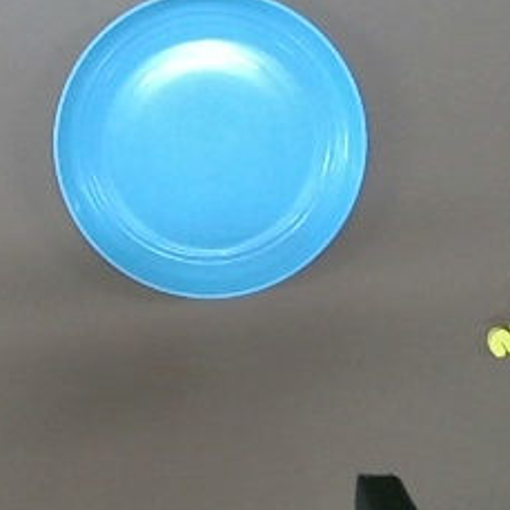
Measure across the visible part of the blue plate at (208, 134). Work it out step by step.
True size ≈ 19.7 cm
Edge pixels: (54, 143), (366, 143)
Size in the image = 366 - 54 = 312 px
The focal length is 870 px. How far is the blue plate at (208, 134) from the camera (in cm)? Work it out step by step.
Distance from the camera = focal length × true size / size in the image = 870 × 19.7 / 312 = 54.9 cm
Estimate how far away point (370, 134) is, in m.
0.570
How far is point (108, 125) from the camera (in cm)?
56.0
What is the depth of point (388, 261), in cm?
58.0
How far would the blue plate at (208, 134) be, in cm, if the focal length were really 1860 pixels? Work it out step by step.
Distance from the camera = focal length × true size / size in the image = 1860 × 19.7 / 312 = 117.4 cm
